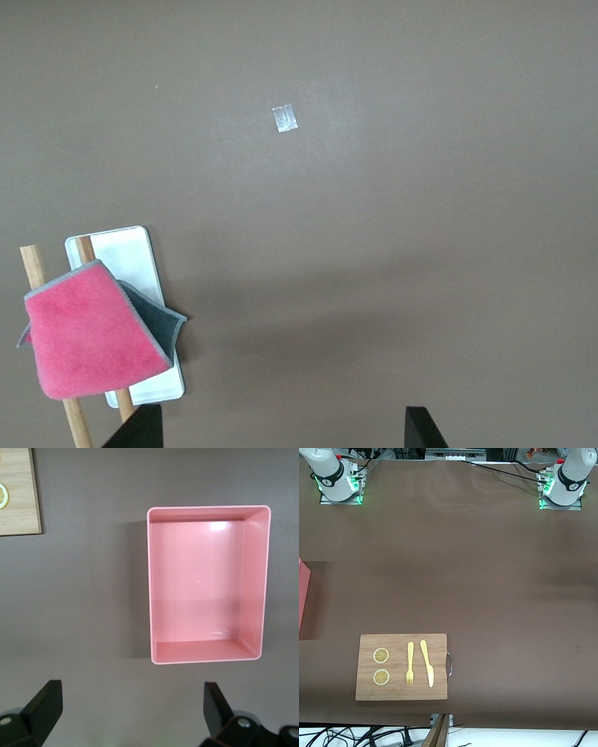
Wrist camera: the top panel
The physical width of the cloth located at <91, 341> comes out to 154 millimetres.
